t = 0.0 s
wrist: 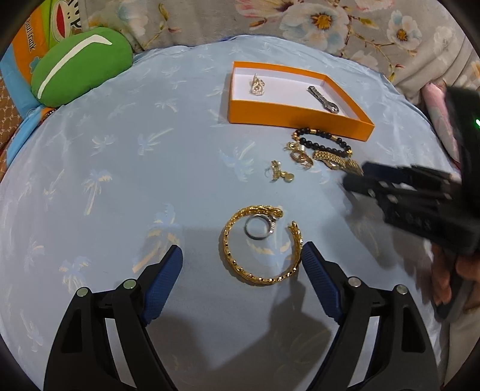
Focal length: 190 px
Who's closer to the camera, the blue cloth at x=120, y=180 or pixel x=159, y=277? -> Pixel x=159, y=277 is nearer.
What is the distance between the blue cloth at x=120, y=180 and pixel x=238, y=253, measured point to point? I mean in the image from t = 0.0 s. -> About 13.1 cm.
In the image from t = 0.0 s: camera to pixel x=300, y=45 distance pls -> Looks like 40.4 cm.
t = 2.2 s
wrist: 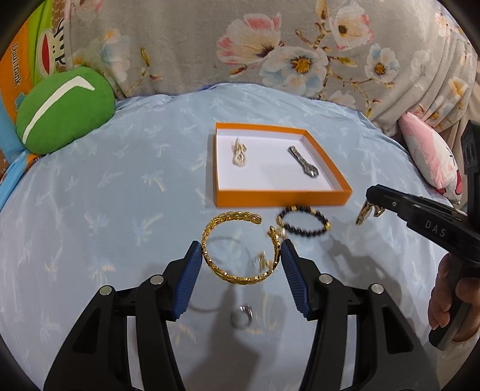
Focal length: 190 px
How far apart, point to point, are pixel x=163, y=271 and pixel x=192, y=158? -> ~20.3 cm
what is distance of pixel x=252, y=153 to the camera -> It's 34.3 cm away.
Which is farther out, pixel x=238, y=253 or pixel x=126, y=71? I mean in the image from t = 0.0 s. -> I'd go with pixel x=126, y=71.
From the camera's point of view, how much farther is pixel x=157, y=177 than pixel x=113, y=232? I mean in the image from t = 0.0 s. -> It's 3.5 cm deeper.
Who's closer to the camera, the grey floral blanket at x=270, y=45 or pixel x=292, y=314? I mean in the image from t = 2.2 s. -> Looks like pixel x=292, y=314.
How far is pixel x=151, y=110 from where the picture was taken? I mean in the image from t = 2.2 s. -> 41.2 cm.
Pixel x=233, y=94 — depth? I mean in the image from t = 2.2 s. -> I'd estimate 47.8 cm.
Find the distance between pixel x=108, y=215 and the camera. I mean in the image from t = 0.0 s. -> Roughly 13.1 cm from the viewpoint.
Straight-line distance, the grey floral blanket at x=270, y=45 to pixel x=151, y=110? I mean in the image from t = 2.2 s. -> Around 38.4 cm, point to point.
